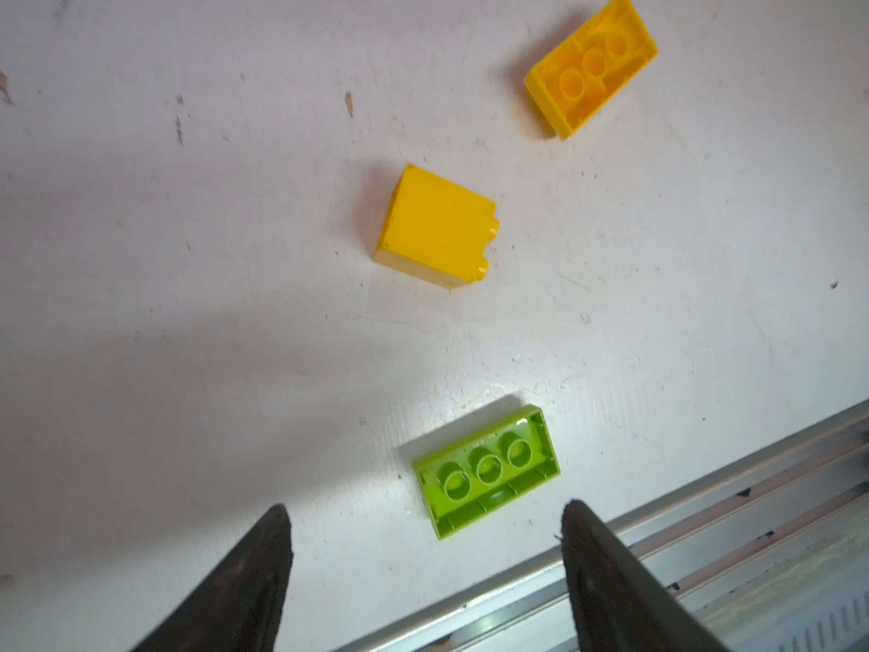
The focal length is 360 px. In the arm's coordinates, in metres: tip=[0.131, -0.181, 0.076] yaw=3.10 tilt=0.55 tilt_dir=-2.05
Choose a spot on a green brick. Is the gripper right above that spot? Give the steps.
Green brick: pixel (486, 471)
Going straight down, the gripper lands at: (376, 445)
Offset right in the image ≈ 0.050 m
Offset up in the image ≈ -0.013 m
Image right, in the arm's axes = (cos(yaw), sin(yaw)) = (cos(3.10), sin(3.10)) = (-0.999, 0.042)
Image up, in the arm's axes = (-sin(yaw), cos(yaw)) = (-0.042, -0.999)
Move = offset right · image right + offset up · image up = 0.050 · (-0.999, 0.042) + (-0.013) · (-0.042, -0.999) = (-0.049, 0.015) m
Goal = tip + move = (0.131, -0.181) + (-0.049, 0.015) = (0.082, -0.166) m
Distance to move = √((-0.049)² + 0.015²) = 0.051 m
Lined up (within 0.02 m)? 0.051 ≥ 0.02, so no
